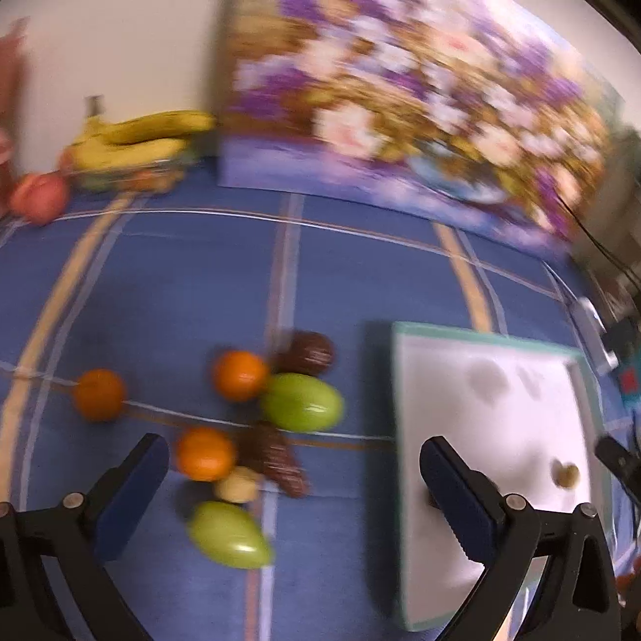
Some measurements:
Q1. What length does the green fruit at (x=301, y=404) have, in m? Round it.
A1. 0.05 metres

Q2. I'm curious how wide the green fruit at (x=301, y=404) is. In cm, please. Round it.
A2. 4 centimetres

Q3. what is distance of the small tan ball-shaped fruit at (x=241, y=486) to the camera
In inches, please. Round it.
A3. 7 inches

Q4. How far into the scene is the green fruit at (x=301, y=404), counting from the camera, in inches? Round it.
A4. 7 inches

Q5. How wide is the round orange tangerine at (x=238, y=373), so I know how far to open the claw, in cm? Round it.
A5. 4 centimetres

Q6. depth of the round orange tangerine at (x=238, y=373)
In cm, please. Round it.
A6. 19 centimetres

